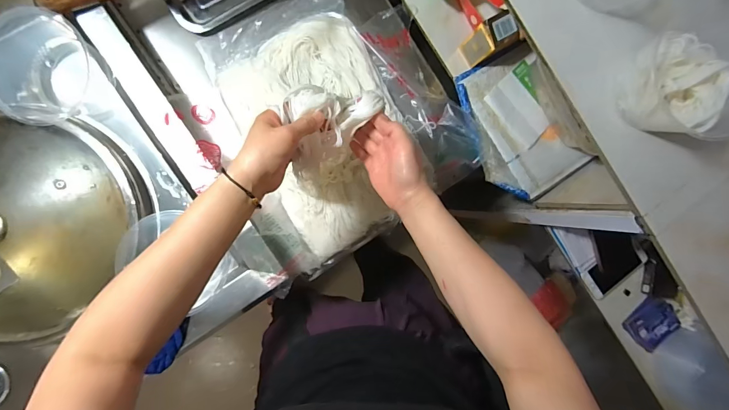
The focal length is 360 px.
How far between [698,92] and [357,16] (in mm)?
497

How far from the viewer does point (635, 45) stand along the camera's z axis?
405 millimetres

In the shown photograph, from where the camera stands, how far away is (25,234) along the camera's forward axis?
0.484 meters

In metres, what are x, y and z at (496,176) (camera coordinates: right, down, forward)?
(0.242, -0.052, 0.664)

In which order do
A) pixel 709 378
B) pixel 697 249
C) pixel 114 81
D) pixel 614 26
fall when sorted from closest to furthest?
1. pixel 614 26
2. pixel 697 249
3. pixel 114 81
4. pixel 709 378

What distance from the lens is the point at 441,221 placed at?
396 mm

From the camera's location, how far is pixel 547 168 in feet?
2.192

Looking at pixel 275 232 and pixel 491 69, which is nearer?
pixel 275 232

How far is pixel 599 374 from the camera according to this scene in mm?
1120

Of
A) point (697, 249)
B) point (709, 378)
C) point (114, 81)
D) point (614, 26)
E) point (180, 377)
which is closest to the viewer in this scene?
point (614, 26)

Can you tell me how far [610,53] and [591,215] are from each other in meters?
0.242

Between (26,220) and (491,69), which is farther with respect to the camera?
(491,69)

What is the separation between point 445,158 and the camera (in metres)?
0.650

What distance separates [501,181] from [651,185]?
0.237m

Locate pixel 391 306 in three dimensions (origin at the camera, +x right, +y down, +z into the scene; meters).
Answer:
(0.041, 0.151, 0.538)

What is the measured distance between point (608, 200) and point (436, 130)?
290mm

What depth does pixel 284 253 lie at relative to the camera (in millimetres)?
588

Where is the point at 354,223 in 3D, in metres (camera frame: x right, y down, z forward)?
(-0.017, 0.032, 0.625)

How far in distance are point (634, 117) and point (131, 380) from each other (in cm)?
57.5

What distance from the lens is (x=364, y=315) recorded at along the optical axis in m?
0.497

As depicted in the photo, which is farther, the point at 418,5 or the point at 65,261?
the point at 418,5

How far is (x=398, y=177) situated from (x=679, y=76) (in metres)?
0.321

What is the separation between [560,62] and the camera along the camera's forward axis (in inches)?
17.70
